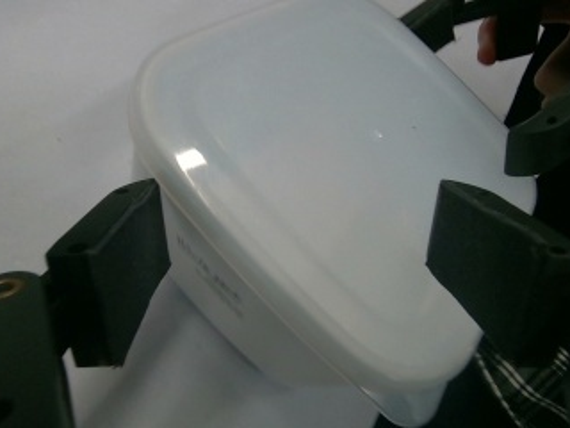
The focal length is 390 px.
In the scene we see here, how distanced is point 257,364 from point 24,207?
98 millimetres

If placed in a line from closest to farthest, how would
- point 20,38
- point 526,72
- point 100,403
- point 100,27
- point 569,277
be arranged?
point 569,277, point 100,403, point 20,38, point 100,27, point 526,72

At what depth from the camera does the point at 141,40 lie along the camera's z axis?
0.613 ft

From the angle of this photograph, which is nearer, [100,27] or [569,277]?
[569,277]

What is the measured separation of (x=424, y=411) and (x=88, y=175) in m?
0.162

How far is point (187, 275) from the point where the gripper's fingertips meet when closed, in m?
0.047

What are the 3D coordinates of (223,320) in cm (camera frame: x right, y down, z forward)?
(-2.1, 3.6, 13.1)

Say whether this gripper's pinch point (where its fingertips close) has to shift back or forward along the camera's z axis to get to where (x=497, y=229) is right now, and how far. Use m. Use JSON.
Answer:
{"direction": "back", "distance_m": 0.039}

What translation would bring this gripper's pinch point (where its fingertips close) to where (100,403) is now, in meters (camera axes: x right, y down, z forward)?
(-0.062, 0.055, 0.002)

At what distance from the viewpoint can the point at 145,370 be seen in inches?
4.83

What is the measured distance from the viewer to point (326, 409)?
5.57 inches

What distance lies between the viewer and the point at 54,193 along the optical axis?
0.136m

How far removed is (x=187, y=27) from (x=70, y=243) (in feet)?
0.567

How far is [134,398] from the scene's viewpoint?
0.386 ft

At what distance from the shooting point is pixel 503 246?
7.1 cm

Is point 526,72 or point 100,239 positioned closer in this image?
point 100,239

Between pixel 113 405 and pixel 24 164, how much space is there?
90 millimetres

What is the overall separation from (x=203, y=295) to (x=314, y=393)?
2.18 inches

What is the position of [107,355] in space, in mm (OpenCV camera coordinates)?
(-33, 26, 70)

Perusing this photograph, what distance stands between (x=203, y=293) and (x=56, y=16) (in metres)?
0.146

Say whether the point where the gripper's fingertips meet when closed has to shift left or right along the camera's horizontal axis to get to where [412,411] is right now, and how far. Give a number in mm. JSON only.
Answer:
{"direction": "right", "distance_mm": 44}

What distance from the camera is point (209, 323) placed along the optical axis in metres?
0.138

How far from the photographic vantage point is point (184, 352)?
0.130m

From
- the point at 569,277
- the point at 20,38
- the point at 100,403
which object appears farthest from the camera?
the point at 20,38

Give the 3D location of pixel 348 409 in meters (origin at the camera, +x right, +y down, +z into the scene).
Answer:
(0.024, 0.073, 0.145)

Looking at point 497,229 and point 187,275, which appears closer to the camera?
point 497,229

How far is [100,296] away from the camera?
0.220ft
